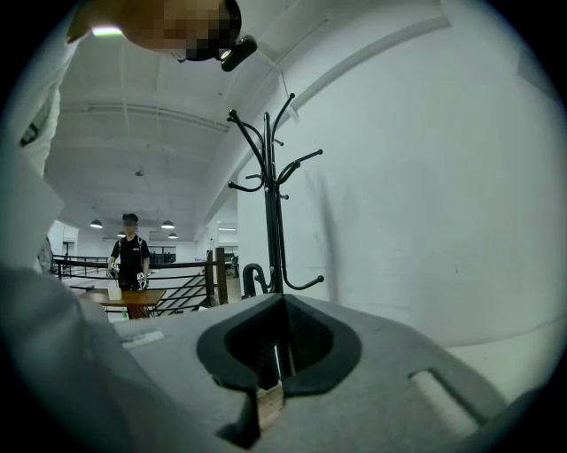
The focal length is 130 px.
| point (248, 201) / point (239, 211) distance (metres) | 0.24 |
| point (291, 126) distance from viewpoint (metres) | 0.87 |
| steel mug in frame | NO |
| pixel of the stand | (273, 221) |
